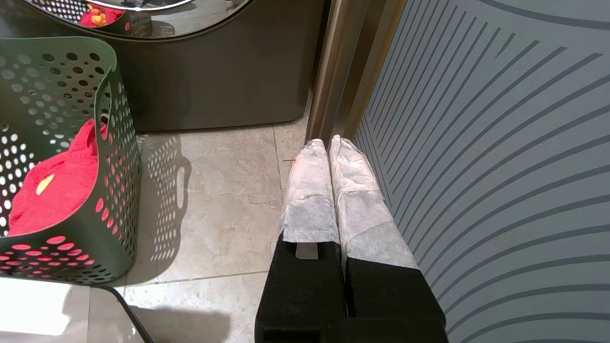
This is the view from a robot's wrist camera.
Measured from the camera, the spot at (x=25, y=252) is 17.7 inches away.
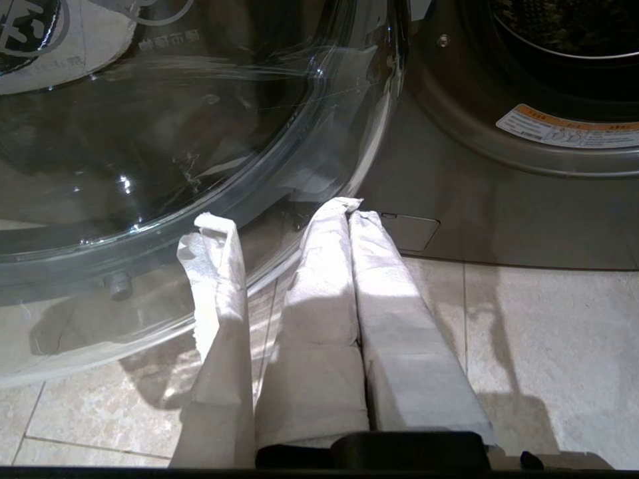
Measured from the camera, the spot at (x=561, y=281) is 31.4 inches away.
